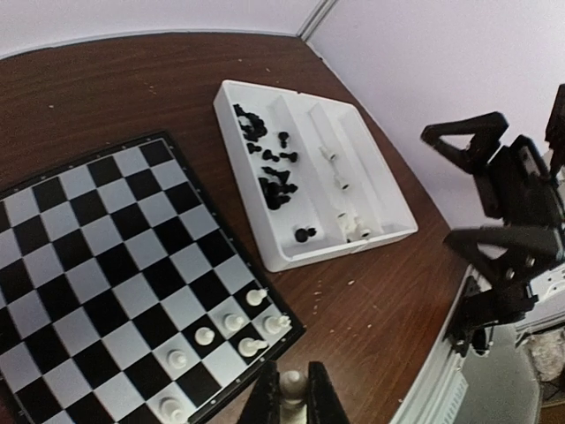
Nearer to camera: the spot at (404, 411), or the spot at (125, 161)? The spot at (125, 161).
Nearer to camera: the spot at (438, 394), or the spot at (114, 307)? The spot at (114, 307).
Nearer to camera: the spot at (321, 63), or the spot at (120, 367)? The spot at (120, 367).
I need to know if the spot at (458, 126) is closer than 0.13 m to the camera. No.
